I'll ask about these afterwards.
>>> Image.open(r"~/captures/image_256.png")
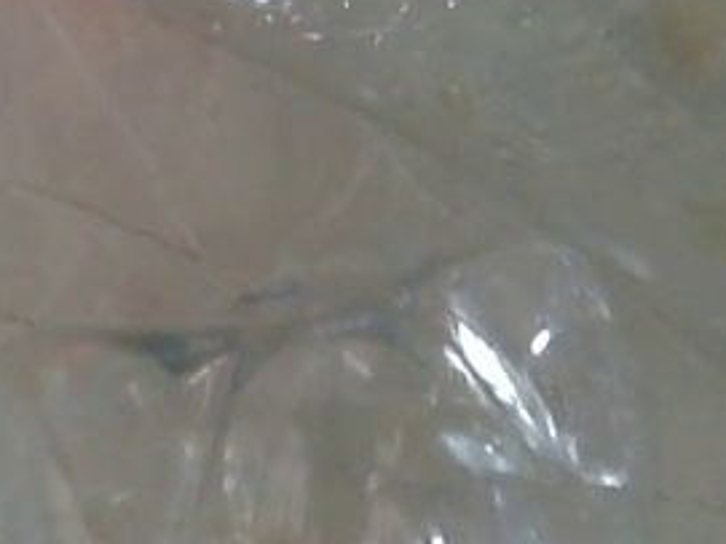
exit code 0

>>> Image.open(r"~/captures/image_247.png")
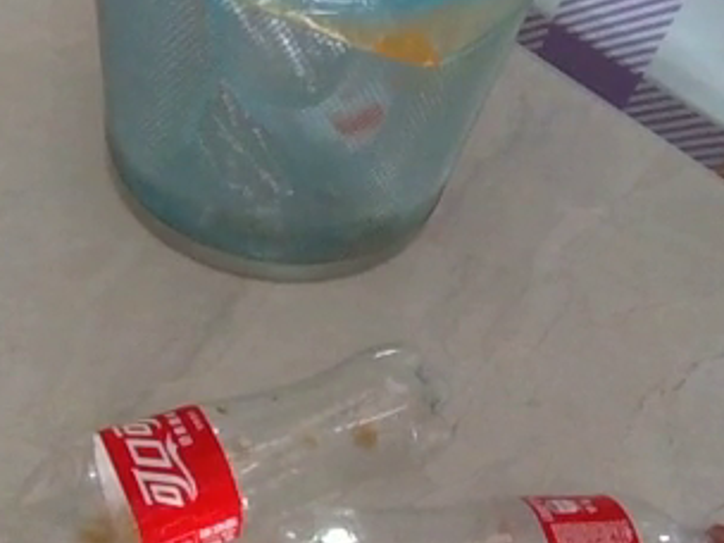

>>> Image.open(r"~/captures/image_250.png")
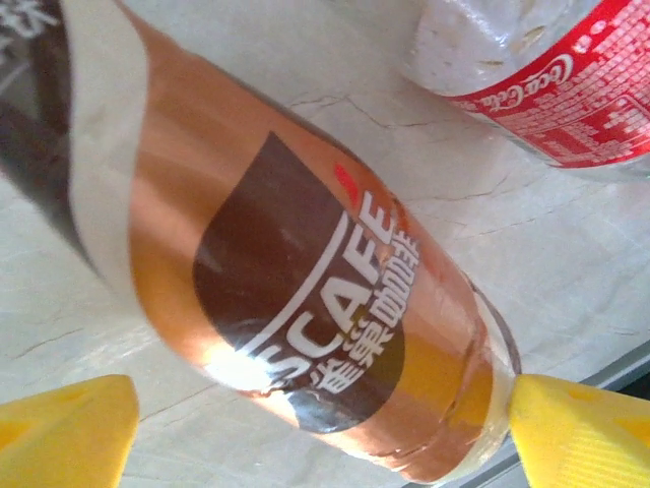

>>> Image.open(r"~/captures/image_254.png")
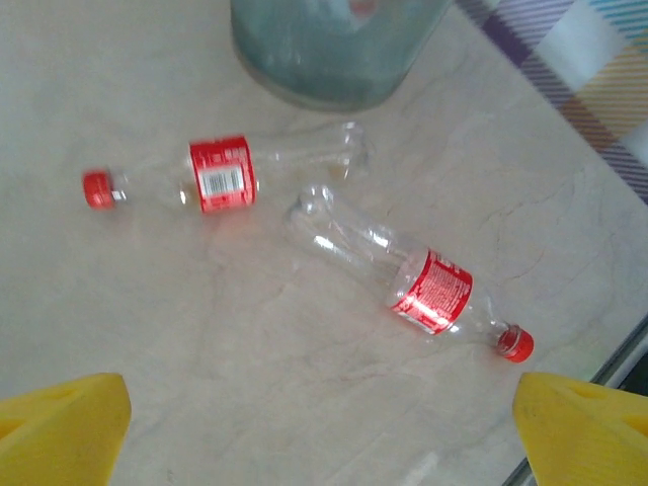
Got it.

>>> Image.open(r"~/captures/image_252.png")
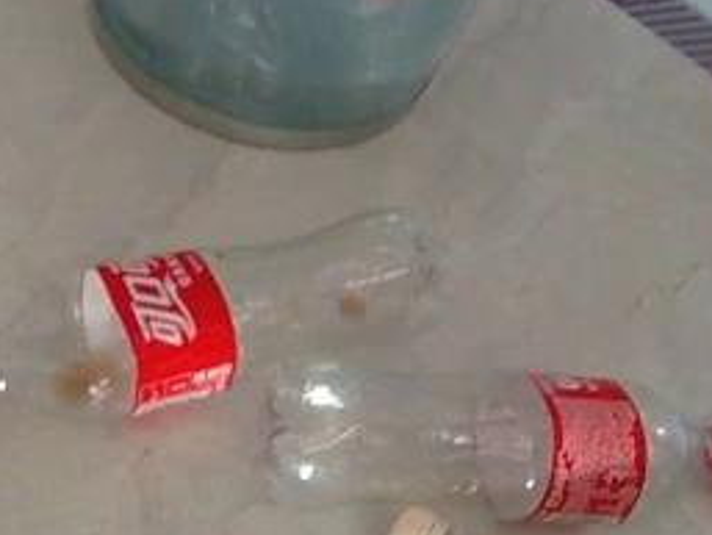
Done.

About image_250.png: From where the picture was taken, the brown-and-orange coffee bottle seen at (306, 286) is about 6.5cm away.
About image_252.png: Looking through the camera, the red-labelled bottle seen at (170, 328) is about 43.9cm away.
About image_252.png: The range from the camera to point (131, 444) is 46.8cm.
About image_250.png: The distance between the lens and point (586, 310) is 17.2cm.
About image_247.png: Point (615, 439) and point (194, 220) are 25.9cm apart.
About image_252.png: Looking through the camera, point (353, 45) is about 55.0cm away.
